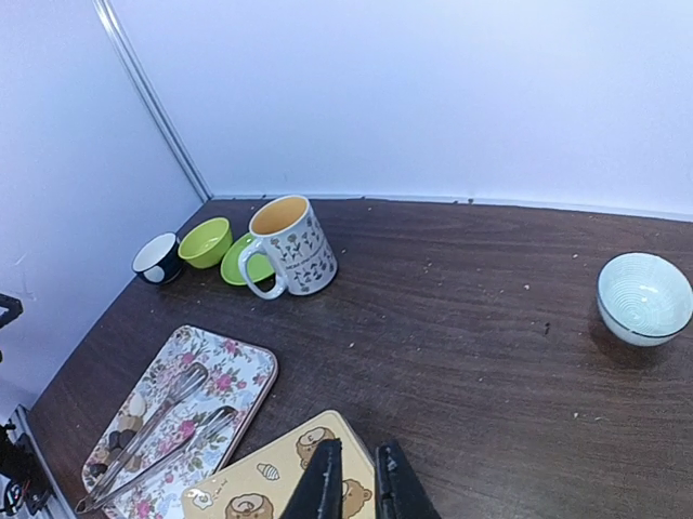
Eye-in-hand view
farther from viewpoint pixel (259, 123) vs pixel (526, 400): pixel (259, 123)
camera depth of the pale bowl at (644, 296): 0.312 meters
pixel (624, 306) camera range: 0.321 meters
